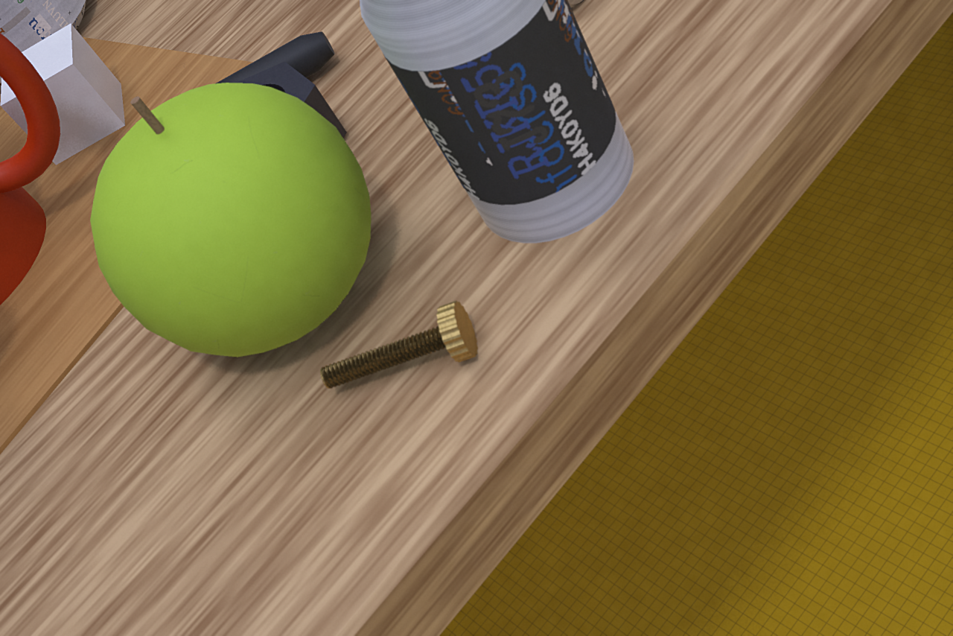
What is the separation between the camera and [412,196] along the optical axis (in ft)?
1.10

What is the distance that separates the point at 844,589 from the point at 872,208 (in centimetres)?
43.1

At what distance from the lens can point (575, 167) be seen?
285 millimetres

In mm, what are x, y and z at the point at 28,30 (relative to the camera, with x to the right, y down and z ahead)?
(-181, -116, 470)

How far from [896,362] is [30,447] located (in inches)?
36.41

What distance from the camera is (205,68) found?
0.43m

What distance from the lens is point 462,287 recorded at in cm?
30.3

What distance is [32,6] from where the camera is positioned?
1.536 ft

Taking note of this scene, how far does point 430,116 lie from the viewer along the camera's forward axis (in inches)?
10.89

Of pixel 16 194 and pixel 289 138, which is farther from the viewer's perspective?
pixel 16 194

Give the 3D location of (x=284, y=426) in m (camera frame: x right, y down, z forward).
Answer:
(-0.049, 0.028, 0.298)

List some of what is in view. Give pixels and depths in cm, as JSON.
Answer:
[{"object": "bolt", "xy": [445, 335], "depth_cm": 27.7}]

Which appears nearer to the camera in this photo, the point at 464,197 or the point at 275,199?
the point at 275,199

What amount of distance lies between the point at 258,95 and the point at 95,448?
0.363ft

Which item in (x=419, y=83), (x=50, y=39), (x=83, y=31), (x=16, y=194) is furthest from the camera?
(x=83, y=31)

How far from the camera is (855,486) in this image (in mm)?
1037

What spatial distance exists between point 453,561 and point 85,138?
242mm

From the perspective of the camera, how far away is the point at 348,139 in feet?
1.20
